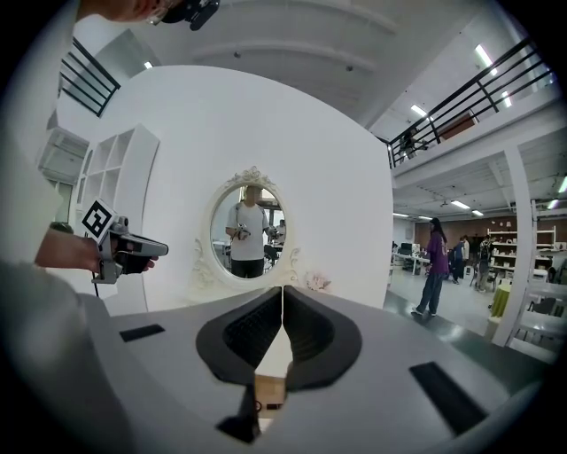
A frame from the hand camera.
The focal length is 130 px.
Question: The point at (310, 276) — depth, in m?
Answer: 0.673 metres

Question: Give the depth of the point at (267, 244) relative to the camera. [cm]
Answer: 77.3 centimetres

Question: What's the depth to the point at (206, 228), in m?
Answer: 0.722 metres

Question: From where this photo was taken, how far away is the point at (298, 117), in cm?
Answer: 79.8 centimetres

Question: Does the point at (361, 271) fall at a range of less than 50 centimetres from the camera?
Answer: No

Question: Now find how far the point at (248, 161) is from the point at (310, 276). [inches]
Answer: 29.1 inches

